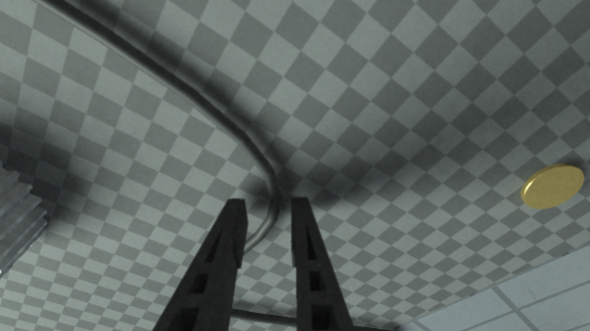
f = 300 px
In this image, the depth of the coin at <551, 186> is roughly 0.105 m.
The point at <566, 98> lies at roughly 0.088 m from the camera.
From the look of it, the point at <338, 256> is 0.127 m from the camera.
